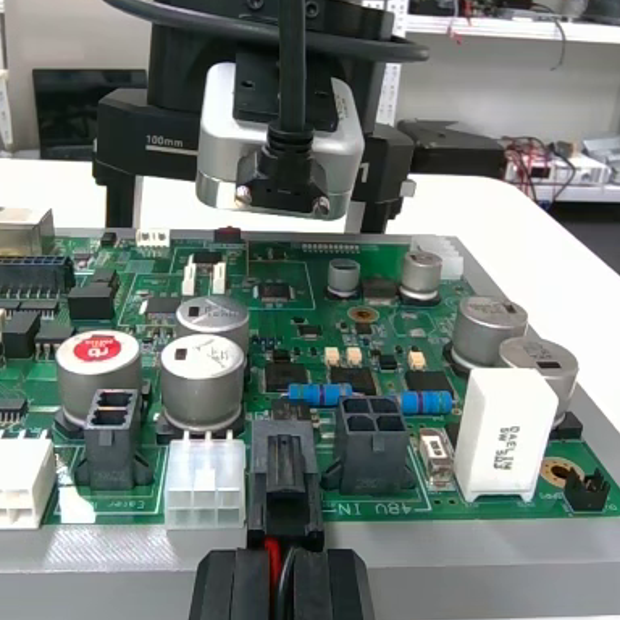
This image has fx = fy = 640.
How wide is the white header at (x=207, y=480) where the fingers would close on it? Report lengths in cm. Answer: roughly 1.4 cm
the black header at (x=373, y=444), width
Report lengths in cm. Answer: Approximately 1.4 cm.
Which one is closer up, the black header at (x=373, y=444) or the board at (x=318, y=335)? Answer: Going with the black header.
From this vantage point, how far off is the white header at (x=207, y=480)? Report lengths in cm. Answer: The camera is 11.1 cm from the white header at (x=207, y=480).
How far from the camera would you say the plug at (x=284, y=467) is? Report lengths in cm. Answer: Looks like 11.2 cm.
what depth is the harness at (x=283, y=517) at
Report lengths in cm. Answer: Approximately 10.6 cm.
